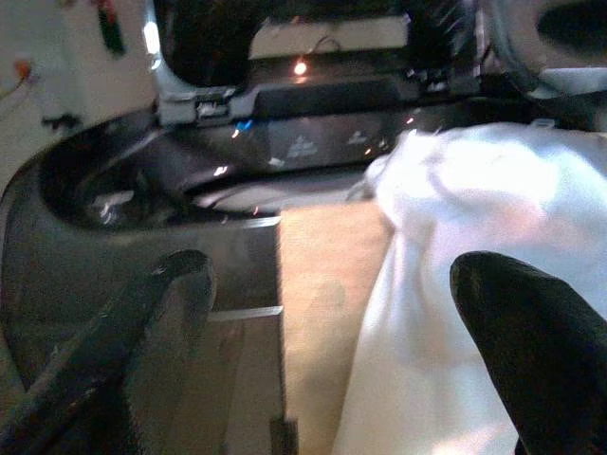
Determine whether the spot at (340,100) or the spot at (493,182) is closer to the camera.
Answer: the spot at (493,182)
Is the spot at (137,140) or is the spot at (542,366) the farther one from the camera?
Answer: the spot at (137,140)
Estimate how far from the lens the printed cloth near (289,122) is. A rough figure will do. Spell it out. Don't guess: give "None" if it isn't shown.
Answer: None
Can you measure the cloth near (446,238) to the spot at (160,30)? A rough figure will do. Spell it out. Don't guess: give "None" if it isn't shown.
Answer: forty-six centimetres
